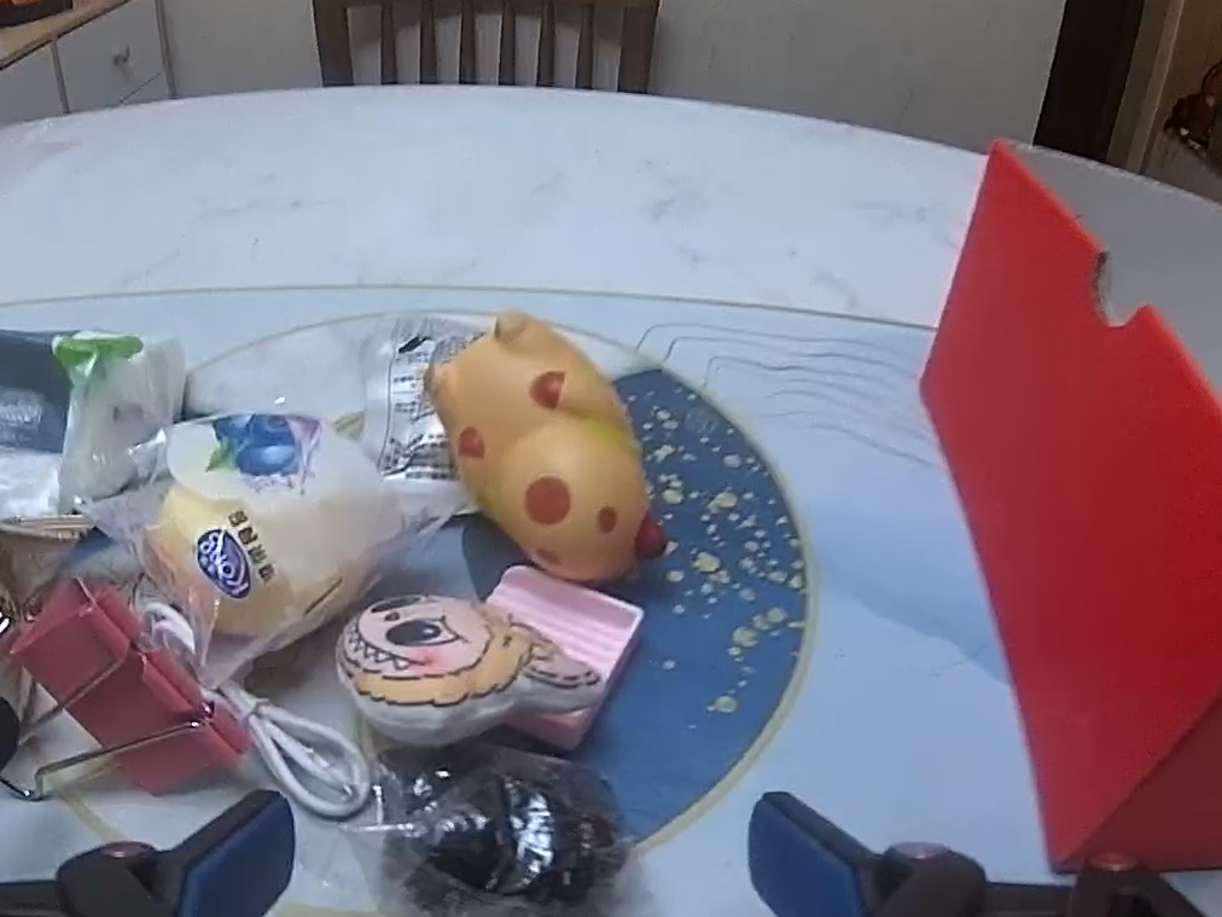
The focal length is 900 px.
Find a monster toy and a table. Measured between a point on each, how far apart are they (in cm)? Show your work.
Monster toy: pixel (444, 671), depth ~ 18.0 cm
Table: pixel (426, 169), depth ~ 45.8 cm
Offset across the image ~ 25.4 cm
Depth offset = 45.8 - 18.0 = 27.8 cm
Straight-line distance = sqrt(offset across the image**2 + depth offset**2) = sqrt(25.4**2 + 27.8**2) = 37.7 cm
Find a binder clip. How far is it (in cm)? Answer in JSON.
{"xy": [124, 689], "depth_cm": 18.6}
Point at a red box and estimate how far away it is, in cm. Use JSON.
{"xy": [1151, 544], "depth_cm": 16.5}
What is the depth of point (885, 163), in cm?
50.1
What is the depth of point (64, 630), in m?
0.176
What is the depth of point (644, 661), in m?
0.237
